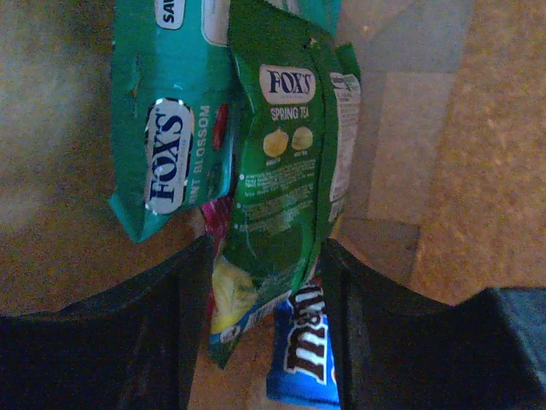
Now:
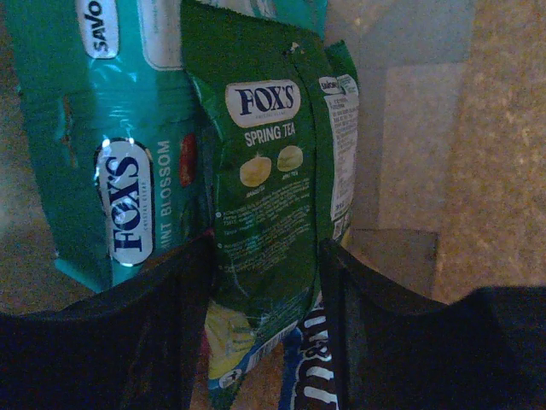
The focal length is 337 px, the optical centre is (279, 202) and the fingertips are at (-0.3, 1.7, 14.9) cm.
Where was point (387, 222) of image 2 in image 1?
[376, 212]
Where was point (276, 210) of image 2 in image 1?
[287, 182]
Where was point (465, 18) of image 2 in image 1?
[459, 34]
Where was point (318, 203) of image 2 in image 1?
[321, 183]
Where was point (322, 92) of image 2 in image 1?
[333, 85]
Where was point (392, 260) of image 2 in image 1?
[377, 249]
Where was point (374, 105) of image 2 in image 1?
[374, 104]
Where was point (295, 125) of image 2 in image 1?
[309, 110]
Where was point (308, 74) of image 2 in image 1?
[322, 68]
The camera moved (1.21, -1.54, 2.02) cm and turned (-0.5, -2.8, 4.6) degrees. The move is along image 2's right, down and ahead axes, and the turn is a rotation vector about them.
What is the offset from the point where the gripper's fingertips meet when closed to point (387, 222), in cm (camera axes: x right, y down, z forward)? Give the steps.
Same point in image 1: (376, 212)
Lens distortion: small
Corrected for the turn = (376, 212) rotated by (0.5, 2.8, -4.6) degrees = (394, 201)
Disparity in y = 201 - 222 = -21 px
Pixels from centre = 201 - 202 = -1 px
Depth = (focal length * move down - pixels from centre * move ahead) / disparity = (337 * (-1.54) - (-1) * 2.02) / (-21) = (-518.98 - (-2.02)) / (-21) = -516.96 / (-21) = 24.6 cm
Right of the camera = (x - centre x) * depth / focal length = (387 - 279) * 24.6 / 337 = 7.9 cm
Down from the camera = (y - centre y) * depth / focal length = (222 - 202) * 24.6 / 337 = 1.5 cm
From the fingertips = (right, down, depth) - fingertips = (7.9, 1.5, 24.6) - (-0.3, 1.7, 14.9) = (8.2, -0.2, 9.7) cm
If I closed now, would that point be between the fingertips? no
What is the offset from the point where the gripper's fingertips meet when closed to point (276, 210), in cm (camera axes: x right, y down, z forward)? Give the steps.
Same point in image 1: (287, 182)
Lens distortion: small
Corrected for the turn = (287, 182) rotated by (0.5, 2.8, -4.6) degrees = (302, 178)
Disparity in y = 178 - 210 = -32 px
Pixels from centre = 178 - 202 = -24 px
Depth = (focal length * move down - pixels from centre * move ahead) / disparity = (337 * (-1.54) - (-24) * 2.02) / (-32) = (-518.98 - (-48.48)) / (-32) = -470.5 / (-32) = 14.7 cm
Right of the camera = (x - centre x) * depth / focal length = (276 - 279) * 14.7 / 337 = -0.1 cm
Down from the camera = (y - centre y) * depth / focal length = (210 - 202) * 14.7 / 337 = 0.3 cm
From the fingertips = (right, down, depth) - fingertips = (-0.1, 0.3, 14.7) - (-0.3, 1.7, 14.9) = (0.2, -1.4, -0.2) cm
If I closed now, would that point be between the fingertips? maybe
